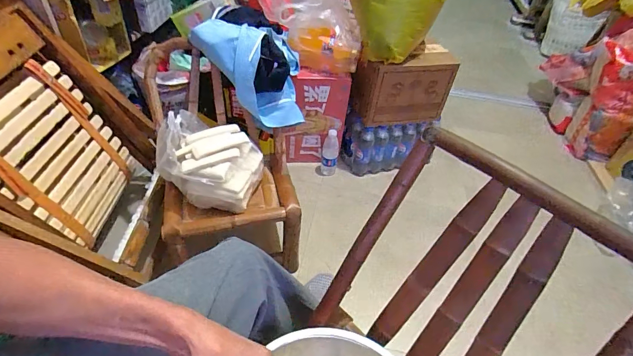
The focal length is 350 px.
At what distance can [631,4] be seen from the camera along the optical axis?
146.0 cm

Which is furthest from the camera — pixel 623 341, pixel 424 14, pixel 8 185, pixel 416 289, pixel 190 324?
pixel 424 14

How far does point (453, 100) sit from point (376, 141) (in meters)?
0.827

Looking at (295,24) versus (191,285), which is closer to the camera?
(191,285)

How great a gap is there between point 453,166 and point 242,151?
86.0 centimetres

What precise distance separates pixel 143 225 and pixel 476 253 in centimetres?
83.5

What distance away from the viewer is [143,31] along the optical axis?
1372 millimetres

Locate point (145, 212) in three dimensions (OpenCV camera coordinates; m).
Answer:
(-0.484, 0.098, 1.001)

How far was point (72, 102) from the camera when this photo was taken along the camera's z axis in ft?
3.177

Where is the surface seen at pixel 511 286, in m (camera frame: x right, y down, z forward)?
(0.295, 0.165, 0.535)

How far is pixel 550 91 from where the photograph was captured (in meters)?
1.880

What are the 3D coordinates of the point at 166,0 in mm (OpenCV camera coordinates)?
(-605, -715, 1424)

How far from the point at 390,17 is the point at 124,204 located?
42.65 inches

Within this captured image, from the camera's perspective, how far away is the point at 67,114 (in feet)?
3.139

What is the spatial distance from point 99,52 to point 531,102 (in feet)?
6.665

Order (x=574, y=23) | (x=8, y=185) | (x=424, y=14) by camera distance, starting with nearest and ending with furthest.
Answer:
1. (x=8, y=185)
2. (x=424, y=14)
3. (x=574, y=23)

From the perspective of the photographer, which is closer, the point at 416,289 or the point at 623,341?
the point at 623,341

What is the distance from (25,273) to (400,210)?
4.125 feet

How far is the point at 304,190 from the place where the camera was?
54.37 inches

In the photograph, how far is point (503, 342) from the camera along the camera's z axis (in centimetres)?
54.7

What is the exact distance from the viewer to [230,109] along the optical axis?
1215mm

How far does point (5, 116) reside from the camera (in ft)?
2.717

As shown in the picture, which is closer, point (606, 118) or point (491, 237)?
point (491, 237)
